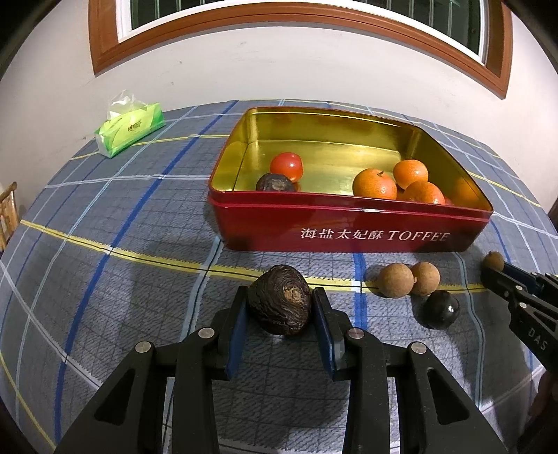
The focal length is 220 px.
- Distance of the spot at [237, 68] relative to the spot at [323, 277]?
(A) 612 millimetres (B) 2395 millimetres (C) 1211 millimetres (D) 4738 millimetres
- (A) 612 millimetres
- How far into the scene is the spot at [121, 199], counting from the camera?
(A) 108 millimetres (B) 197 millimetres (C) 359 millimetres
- (B) 197 millimetres
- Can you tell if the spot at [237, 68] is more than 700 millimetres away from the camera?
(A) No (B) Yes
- (A) No
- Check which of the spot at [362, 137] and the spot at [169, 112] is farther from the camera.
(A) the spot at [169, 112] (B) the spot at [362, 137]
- (A) the spot at [169, 112]
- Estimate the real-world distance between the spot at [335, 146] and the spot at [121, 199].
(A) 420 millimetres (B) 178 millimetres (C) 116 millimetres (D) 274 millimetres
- (D) 274 millimetres
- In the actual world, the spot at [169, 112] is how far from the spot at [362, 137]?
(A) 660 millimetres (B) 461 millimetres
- (B) 461 millimetres
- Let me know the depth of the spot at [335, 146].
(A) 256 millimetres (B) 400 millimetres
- (A) 256 millimetres
